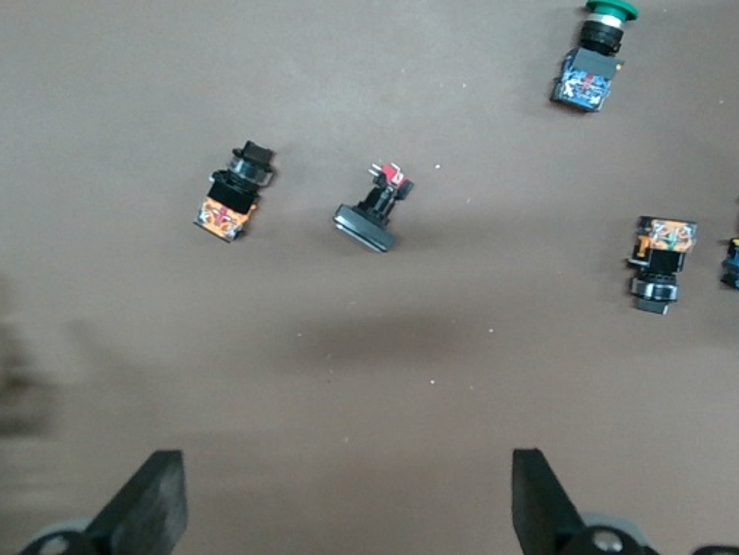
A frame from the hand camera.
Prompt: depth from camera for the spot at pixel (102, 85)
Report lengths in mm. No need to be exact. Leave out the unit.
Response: 443

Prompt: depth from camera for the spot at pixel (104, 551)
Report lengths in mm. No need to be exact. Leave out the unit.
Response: 116

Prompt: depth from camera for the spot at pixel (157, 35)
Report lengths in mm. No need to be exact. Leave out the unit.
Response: 434

